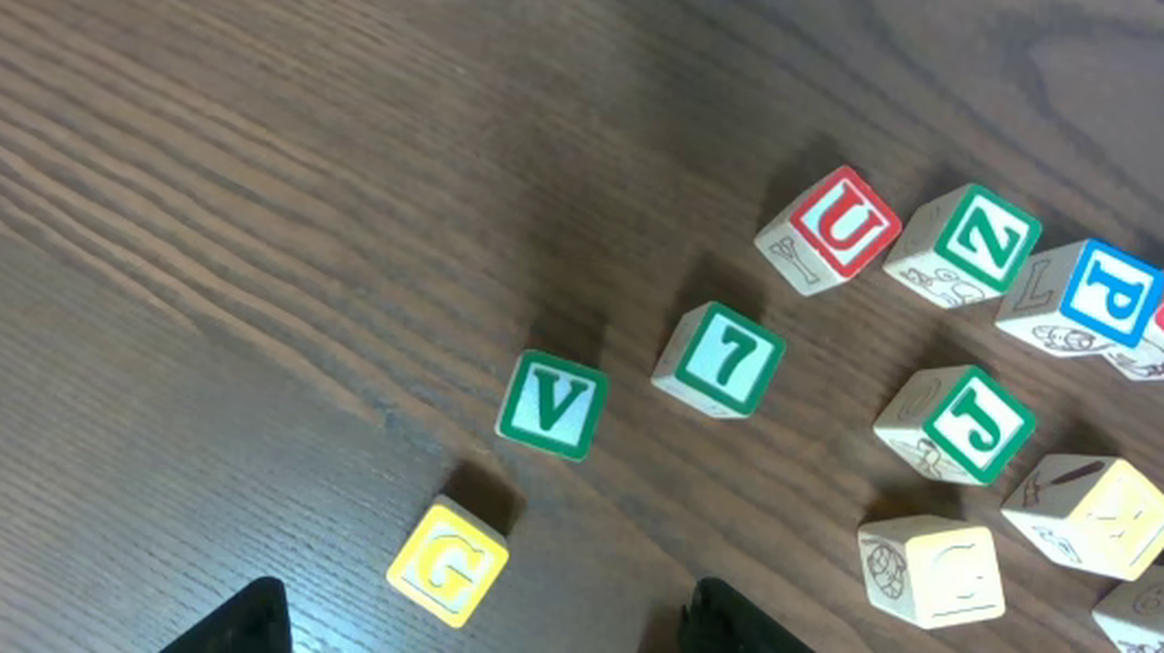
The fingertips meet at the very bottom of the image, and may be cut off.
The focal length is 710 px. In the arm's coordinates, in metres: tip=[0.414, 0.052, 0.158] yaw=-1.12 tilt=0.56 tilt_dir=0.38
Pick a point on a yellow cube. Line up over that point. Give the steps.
Yellow cube: pixel (455, 555)
Going straight down, the gripper lands at: (458, 516)
Gap right in the picture: about -0.001 m
Gap up in the picture: about -0.013 m
Picture right, in the arm's axes = (cos(yaw), sin(yaw)) = (cos(-1.12), sin(-1.12)) = (0.436, -0.900)
Picture up, in the arm's axes = (-sin(yaw), cos(yaw)) = (0.900, 0.436)
Move = gap right * picture right + gap up * picture up = -0.001 * (0.436, -0.900) + (-0.013) * (0.900, 0.436) = (-0.012, -0.005) m
Goal = tip + move = (0.414, 0.052) + (-0.012, -0.005) = (0.402, 0.047) m
Length of the move = sqrt((-0.012)^2 + (-0.005)^2) = 0.013 m
Already lined up (within 0.02 m)? 0.013 < 0.02, so yes
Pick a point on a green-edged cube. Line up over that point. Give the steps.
Green-edged cube: pixel (555, 392)
Going straight down, the gripper lands at: (458, 516)
Gap right in the picture: about 0.032 m
Gap up in the picture: about 0.040 m
Picture right, in the arm's axes = (cos(yaw), sin(yaw)) = (cos(-1.12), sin(-1.12)) = (0.436, -0.900)
Picture up, in the arm's axes = (-sin(yaw), cos(yaw)) = (0.900, 0.436)
Move = gap right * picture right + gap up * picture up = 0.032 * (0.436, -0.900) + 0.040 * (0.900, 0.436) = (0.050, -0.011) m
Goal = tip + move = (0.414, 0.052) + (0.050, -0.011) = (0.464, 0.041) m
Length of the move = sqrt(0.050^2 + (-0.011)^2) = 0.051 m
Already lined up (within 0.02 m)? 0.051 >= 0.02, so no
